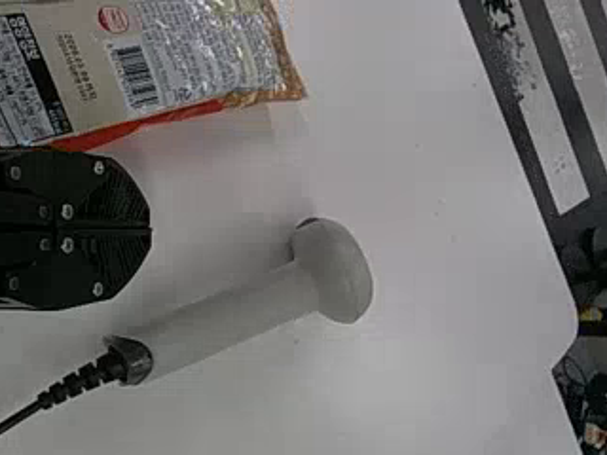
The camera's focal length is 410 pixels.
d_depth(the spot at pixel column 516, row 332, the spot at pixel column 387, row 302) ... 9.4 centimeters
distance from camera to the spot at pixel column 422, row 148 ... 40.9 centimeters
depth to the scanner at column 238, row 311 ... 21.1 centimeters
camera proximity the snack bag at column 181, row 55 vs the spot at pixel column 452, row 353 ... the snack bag at column 181, row 55
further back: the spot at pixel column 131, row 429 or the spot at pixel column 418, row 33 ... the spot at pixel column 418, row 33
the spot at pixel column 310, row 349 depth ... 29.4 centimeters
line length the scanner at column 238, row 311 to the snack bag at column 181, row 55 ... 15.0 centimeters
